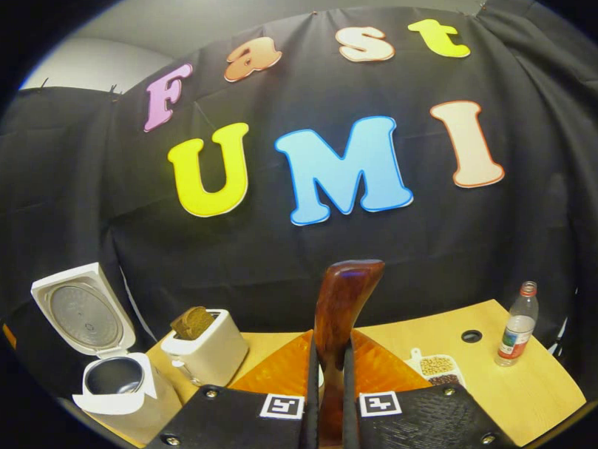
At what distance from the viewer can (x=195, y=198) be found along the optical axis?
796 mm

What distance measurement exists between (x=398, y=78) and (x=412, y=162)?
1.145 ft

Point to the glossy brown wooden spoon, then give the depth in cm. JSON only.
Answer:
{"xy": [341, 314], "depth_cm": 10.9}

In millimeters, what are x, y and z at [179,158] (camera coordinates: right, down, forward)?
(-465, -283, 800)

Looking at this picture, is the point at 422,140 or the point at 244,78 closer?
the point at 422,140

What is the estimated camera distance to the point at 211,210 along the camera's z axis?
2.590 feet

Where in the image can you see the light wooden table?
(518, 396)

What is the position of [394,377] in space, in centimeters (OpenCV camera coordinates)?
(4.2, 8.1, 8.2)

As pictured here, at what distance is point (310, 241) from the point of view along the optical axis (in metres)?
0.719

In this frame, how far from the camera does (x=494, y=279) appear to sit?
0.548m

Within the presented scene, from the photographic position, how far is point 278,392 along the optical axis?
0.077 meters

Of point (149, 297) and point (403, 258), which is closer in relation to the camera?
point (403, 258)

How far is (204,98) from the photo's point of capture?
2.566 ft

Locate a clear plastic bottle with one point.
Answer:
(516, 325)

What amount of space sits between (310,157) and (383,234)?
0.340 metres

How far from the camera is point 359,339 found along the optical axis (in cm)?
12.6

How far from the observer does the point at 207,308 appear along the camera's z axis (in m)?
0.844

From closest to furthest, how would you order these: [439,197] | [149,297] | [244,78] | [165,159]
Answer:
1. [439,197]
2. [244,78]
3. [165,159]
4. [149,297]

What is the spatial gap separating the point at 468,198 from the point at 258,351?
2.613 ft

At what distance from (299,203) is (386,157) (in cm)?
30.4
